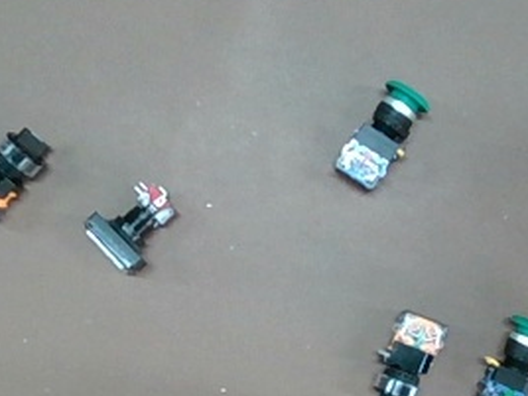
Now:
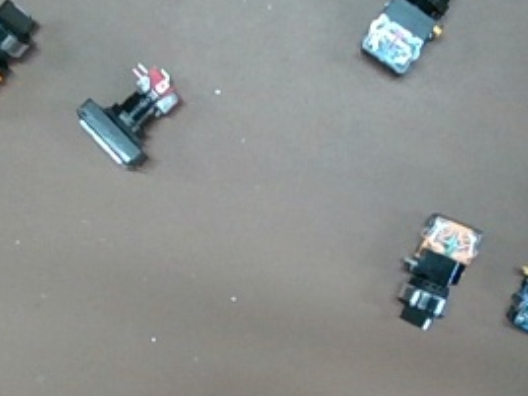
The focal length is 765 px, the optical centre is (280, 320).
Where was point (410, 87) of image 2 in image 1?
[379, 200]
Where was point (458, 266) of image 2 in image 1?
[426, 357]
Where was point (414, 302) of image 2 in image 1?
[389, 390]
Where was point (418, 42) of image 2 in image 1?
[384, 162]
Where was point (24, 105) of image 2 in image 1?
[36, 218]
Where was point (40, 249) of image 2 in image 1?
[46, 346]
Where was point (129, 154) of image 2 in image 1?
[129, 260]
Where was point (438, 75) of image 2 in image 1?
[403, 190]
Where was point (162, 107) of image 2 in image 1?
[160, 219]
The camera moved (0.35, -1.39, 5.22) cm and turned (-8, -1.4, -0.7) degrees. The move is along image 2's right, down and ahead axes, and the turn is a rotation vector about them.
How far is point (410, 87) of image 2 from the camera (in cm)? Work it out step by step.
Match in image 1: (379, 200)
Lens distortion: small
With the camera's turn undone = (379, 200) rotated by (8, 1.4, 0.7) degrees = (404, 88)
Parallax in x = 404 − 410 = -6 px, too small to triangulate
Depth by eye ≈ 51.8 cm
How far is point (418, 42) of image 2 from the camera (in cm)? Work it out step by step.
Match in image 1: (384, 162)
Lens distortion: small
With the camera's turn undone = (384, 162) rotated by (8, 1.4, 0.7) degrees = (410, 47)
Parallax in x = 410 − 418 = -8 px, too small to triangulate
Depth by eye ≈ 49.1 cm
